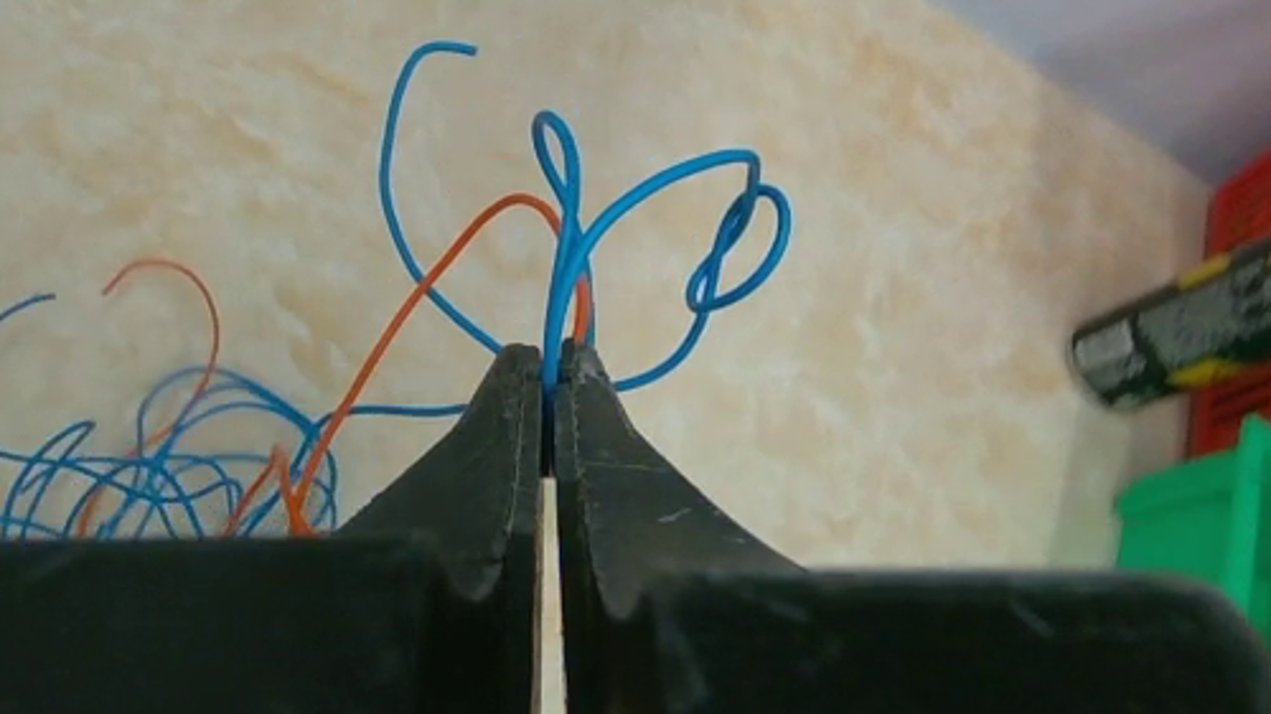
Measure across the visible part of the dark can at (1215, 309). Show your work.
Physical size ≈ 5.7 cm
Edges: (1198, 267), (1242, 372)
Size in the image = sqrt((1242 - 1198)^2 + (372 - 267)^2) = 114 px
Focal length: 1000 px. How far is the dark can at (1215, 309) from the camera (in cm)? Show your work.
Distance = focal length * physical size / size in the image = 1000 * 5.7 / 114 = 50.0 cm
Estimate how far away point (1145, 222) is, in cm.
66.3
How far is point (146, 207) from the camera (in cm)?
41.2
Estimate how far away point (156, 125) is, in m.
0.43
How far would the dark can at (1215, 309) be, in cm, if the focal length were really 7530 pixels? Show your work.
Distance = focal length * physical size / size in the image = 7530 * 5.7 / 114 = 376.5 cm
